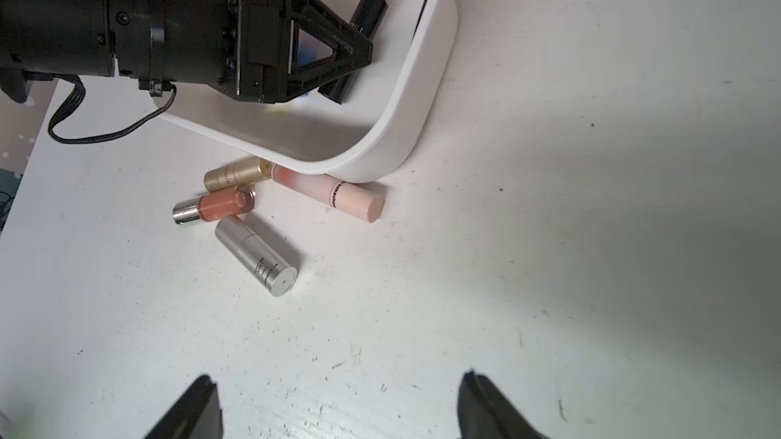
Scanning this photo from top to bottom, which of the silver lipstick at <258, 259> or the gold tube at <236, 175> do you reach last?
the silver lipstick
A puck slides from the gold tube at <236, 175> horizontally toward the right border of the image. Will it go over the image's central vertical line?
yes
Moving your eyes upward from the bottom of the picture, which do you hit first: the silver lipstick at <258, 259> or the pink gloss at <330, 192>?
the silver lipstick
